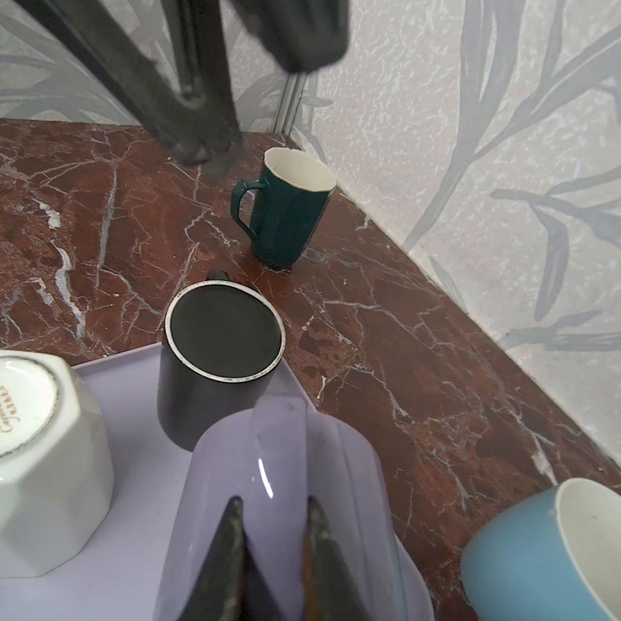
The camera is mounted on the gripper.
(1) If this scene were split into depth-ordered layers for compositing, would the layer for the black mug at pixel (x=223, y=344) sit above the layer for the dark green mug at pixel (x=290, y=215)?
Solution: yes
(2) If a radar at the camera scanned the scene, which of the dark green mug at pixel (x=290, y=215) or the black mug at pixel (x=223, y=344) would give the shorter echo delay?
Solution: the black mug
(3) If the photo is cropped starting at the upper edge, would the dark green mug at pixel (x=290, y=215) be removed before the black mug at pixel (x=223, y=344)?
Solution: yes
